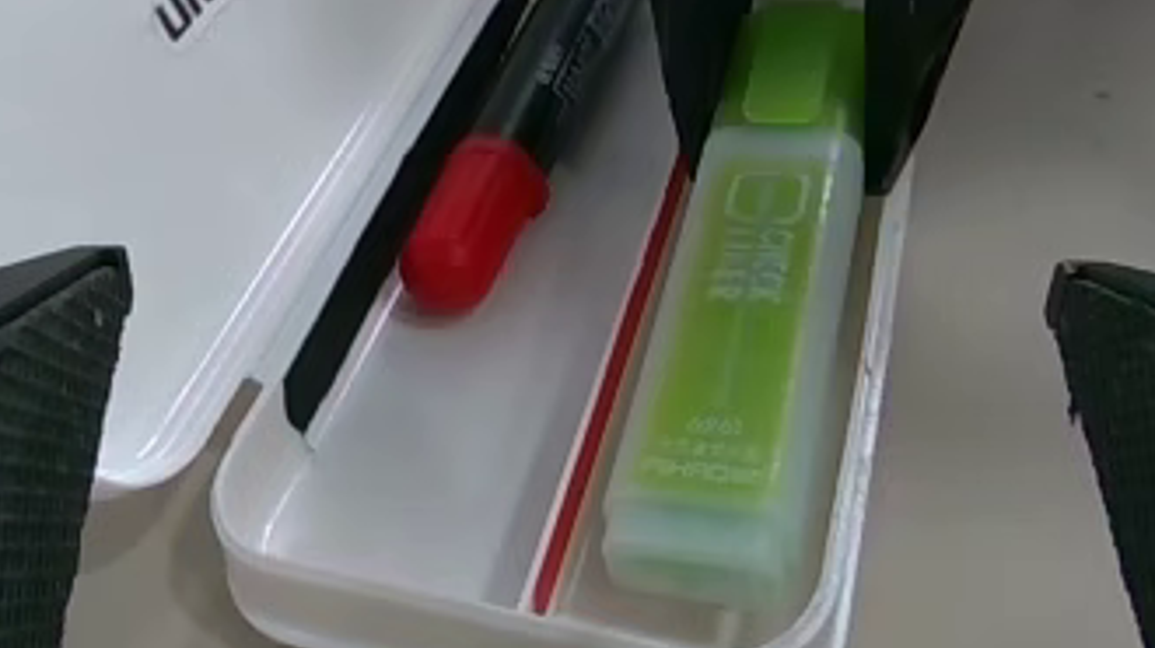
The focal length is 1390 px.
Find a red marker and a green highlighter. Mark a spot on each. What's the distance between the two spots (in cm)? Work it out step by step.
Red marker: pixel (530, 89), depth: about 25.5 cm
Green highlighter: pixel (754, 324), depth: about 19.8 cm
Difference in the image plane: about 4.9 cm
Depth difference = 25.5 - 19.8 = 5.7 cm
Straight-line distance = sqrt(difference in the image plane^2 + depth difference^2) = sqrt(4.9^2 + 5.7^2) = 7.5 cm
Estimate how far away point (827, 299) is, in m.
0.20
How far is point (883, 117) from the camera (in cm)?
22.3
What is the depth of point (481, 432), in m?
0.21
